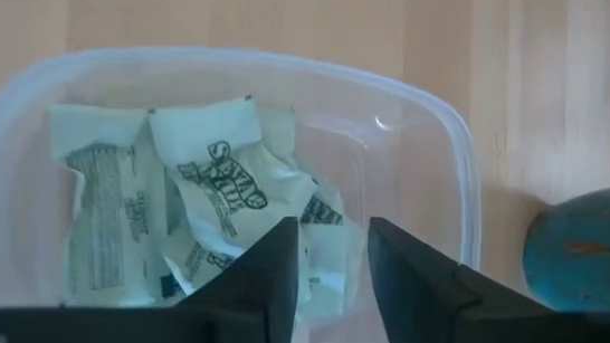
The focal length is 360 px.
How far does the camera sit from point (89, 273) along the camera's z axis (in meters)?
0.101

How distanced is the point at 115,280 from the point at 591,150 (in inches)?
12.08

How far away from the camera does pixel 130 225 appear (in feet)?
0.345

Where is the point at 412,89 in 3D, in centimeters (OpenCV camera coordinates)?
(5.3, -4.1, 18.3)

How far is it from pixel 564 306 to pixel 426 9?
17.2cm

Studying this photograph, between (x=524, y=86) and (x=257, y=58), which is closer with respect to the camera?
(x=257, y=58)

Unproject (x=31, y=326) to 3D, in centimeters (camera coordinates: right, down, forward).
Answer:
(-2.6, 1.5, 3.4)

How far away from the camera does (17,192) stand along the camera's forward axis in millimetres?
108

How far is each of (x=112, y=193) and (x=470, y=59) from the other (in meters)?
0.190

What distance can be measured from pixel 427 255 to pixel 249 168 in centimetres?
6.4

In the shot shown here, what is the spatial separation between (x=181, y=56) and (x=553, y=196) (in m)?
0.241

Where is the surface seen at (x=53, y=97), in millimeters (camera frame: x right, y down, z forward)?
(-80, -23, 112)

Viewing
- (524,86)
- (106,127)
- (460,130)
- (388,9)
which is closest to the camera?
(106,127)

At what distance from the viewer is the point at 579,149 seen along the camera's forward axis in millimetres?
254

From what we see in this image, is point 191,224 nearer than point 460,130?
Yes

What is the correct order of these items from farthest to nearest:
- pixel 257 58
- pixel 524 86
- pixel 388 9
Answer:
pixel 524 86 → pixel 388 9 → pixel 257 58

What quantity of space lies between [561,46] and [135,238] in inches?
11.02

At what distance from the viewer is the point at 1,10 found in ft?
0.350

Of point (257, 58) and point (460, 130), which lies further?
point (460, 130)

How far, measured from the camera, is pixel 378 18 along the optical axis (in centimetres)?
17.3

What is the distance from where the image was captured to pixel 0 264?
0.106 meters

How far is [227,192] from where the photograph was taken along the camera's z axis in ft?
0.381

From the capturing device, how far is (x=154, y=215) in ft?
0.358
